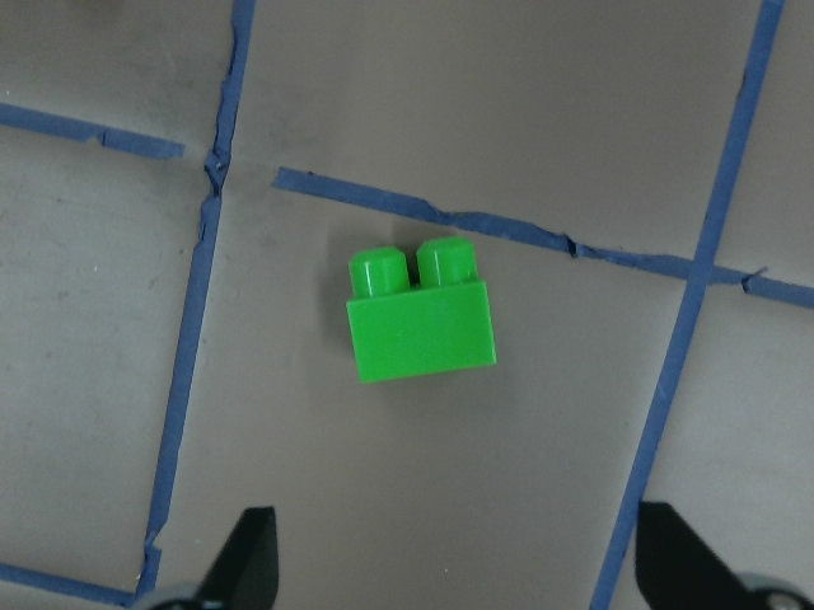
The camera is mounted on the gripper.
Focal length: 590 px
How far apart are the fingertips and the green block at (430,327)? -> 11 cm
